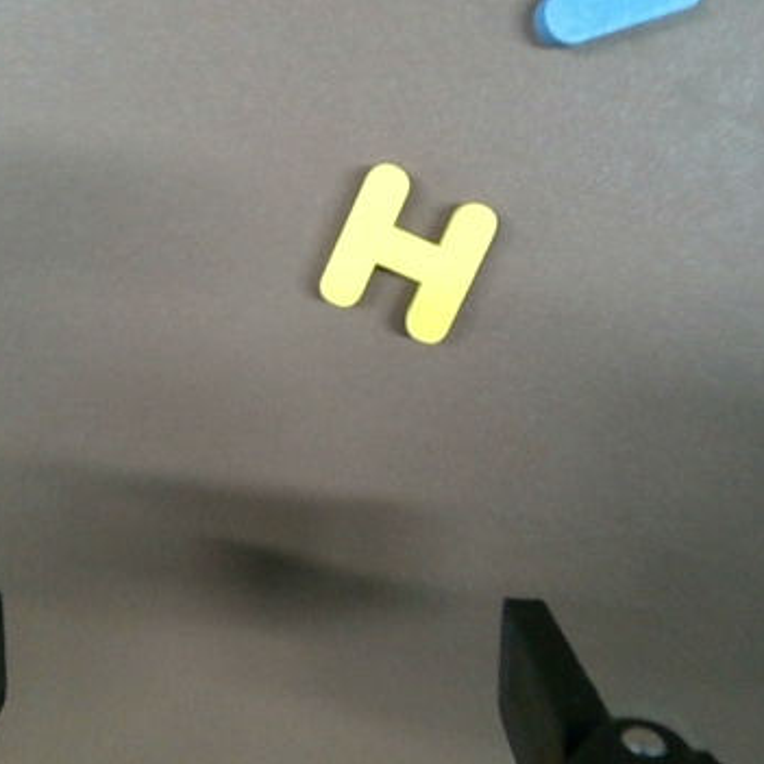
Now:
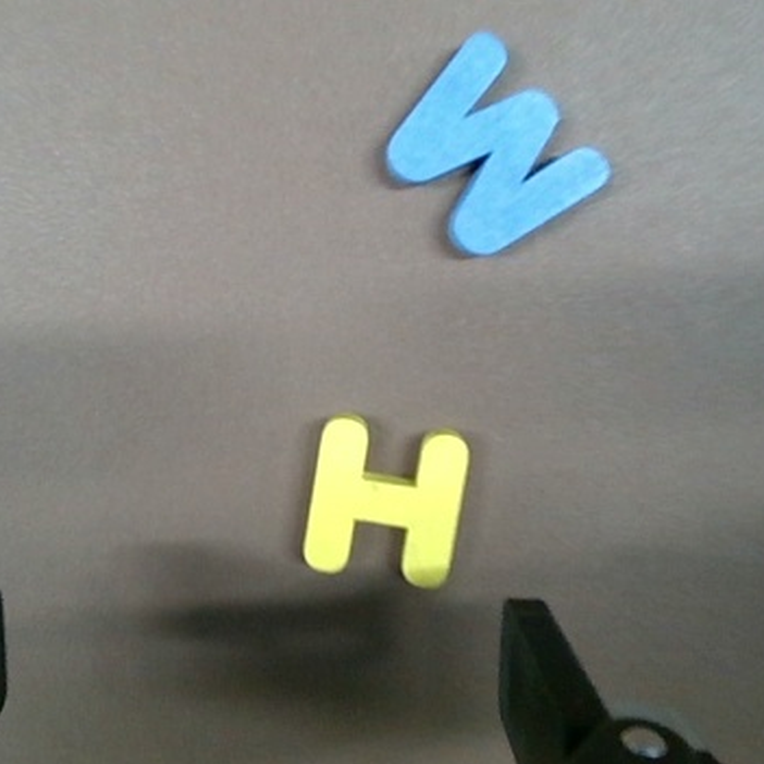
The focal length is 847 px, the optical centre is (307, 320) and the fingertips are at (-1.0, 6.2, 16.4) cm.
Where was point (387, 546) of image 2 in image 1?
[398, 294]
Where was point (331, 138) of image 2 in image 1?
out of view
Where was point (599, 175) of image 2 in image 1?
out of view
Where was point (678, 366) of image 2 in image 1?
[706, 204]
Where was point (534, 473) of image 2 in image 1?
[547, 268]
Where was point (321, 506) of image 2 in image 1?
[347, 244]
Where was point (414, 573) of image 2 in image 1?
[416, 326]
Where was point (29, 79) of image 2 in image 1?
out of view
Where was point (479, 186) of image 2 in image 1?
out of view
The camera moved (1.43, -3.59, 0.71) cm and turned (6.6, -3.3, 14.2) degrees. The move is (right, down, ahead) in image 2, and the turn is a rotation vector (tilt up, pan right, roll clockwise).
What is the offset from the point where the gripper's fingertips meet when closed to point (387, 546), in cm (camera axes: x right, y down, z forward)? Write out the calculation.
Same point in image 1: (398, 294)
Lens distortion: small
Corrected for the turn = (398, 294) rotated by (-6.6, 3.3, -14.2) degrees = (450, 363)
Disparity in y = 363 − 546 = -183 px
Pixels from centre = 363 − 320 = 43 px
Depth = (focal length × move down − pixels from centre × move ahead) / disparity = (847 × (-3.59) − 43 × 0.71) / (-183) = (-3040.73 − 30.53) / (-183) = -3071.26 / (-183) = 16.8 cm
Right of the camera = (x − centre x) × depth / focal length = (387 − 307) × 16.8 / 847 = 1.6 cm
Down from the camera = (y − centre y) × depth / focal length = (546 − 320) × 16.8 / 847 = 4.5 cm
Offset = (right, down, depth) − fingertips = (1.6, 4.5, 16.8) − (-1.0, 6.2, 16.4) = (2.6, -1.7, 0.4) cm
Between the fingers? maybe
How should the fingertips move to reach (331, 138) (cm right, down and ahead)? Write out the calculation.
Same point in image 1: out of view, so can't triangulate
Estimated depth ≈ 17.2 cm
Right of the camera = (x − centre x) × depth / focal length = (331 − 307) × 17.2 / 847 = 0.5 cm
Down from the camera = (y − centre y) × depth / focal length = (138 − 320) × 17.2 / 847 = -3.7 cm
Offset = (right, down, depth) − fingertips = (0.5, -3.7, 17.2) − (-1.0, 6.2, 16.4) = (1.5, -9.9, 0.8) cm
Between the fingers? no
